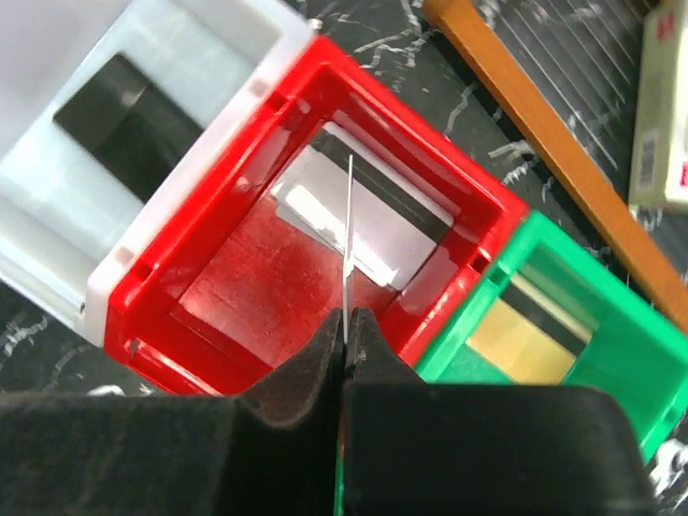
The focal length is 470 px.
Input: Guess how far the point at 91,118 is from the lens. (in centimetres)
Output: Approx. 26.6 centimetres.
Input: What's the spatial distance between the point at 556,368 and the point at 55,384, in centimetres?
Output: Approx. 29.6 centimetres.
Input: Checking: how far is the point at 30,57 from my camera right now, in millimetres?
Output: Approx. 240 millimetres.
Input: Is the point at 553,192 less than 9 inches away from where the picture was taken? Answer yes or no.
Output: No.
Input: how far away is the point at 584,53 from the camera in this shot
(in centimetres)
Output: Approx. 27.8 centimetres.
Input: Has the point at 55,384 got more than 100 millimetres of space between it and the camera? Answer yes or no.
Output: Yes.
